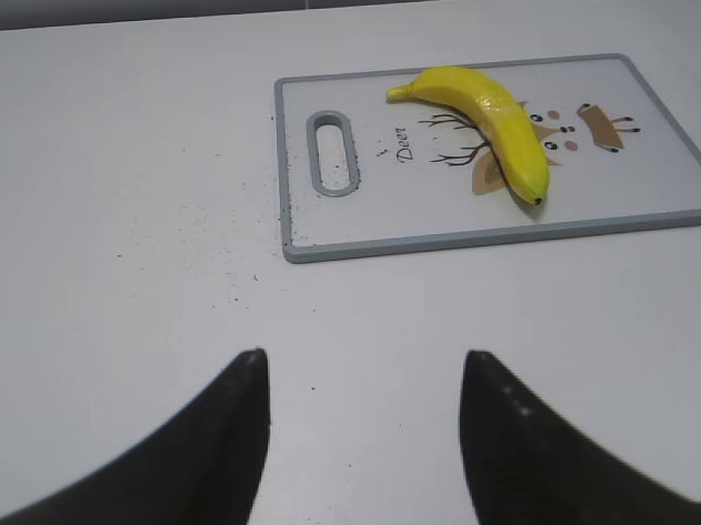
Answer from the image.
Query: Does the camera see point (80, 64) from a shorter distance than the cutting board @ (663, 191)?
Result: no
Query: what's the real distance the cutting board @ (663, 191) to point (4, 470)
Result: Estimated: 49.7 centimeters.
Query: What's the z-distance of point (351, 421) from the camera?
Result: Its depth is about 33.5 centimeters.
